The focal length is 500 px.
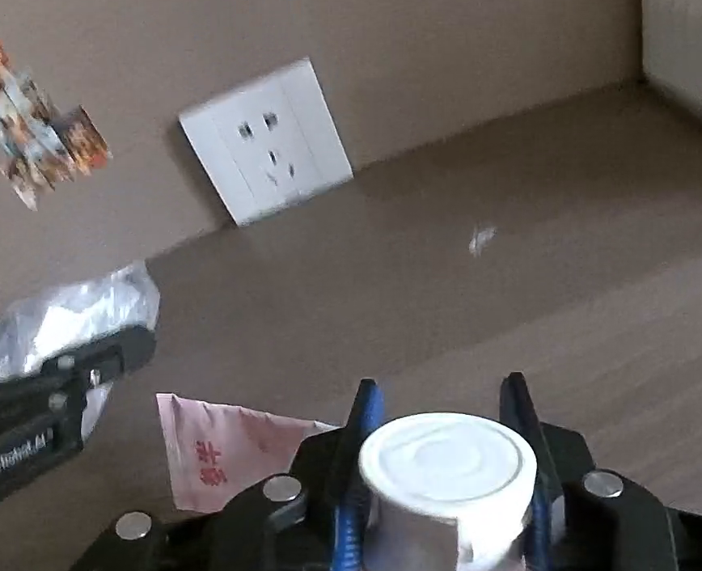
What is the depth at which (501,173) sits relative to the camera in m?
0.268

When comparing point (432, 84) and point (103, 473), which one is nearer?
point (103, 473)

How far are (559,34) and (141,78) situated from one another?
260 mm

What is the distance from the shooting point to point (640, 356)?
0.164 meters

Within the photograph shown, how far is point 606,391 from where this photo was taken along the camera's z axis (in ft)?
0.525

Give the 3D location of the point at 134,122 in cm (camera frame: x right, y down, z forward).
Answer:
(-13.7, -9.7, 27.6)

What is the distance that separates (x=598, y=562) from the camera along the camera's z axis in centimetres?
6.0

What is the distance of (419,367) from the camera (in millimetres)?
199

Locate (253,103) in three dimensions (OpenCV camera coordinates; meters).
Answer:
(-0.060, -0.104, 0.274)

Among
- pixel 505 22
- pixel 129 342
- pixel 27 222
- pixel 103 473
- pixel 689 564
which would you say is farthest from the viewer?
pixel 27 222

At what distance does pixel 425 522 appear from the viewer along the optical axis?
6.7 centimetres

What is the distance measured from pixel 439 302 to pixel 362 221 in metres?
0.083

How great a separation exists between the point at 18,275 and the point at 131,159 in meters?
0.149

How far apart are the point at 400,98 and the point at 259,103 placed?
0.285ft

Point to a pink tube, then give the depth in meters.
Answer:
(217, 453), 0.153 meters

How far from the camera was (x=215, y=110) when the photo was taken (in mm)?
272

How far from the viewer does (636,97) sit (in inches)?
10.93

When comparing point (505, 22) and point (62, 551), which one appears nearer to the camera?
point (62, 551)
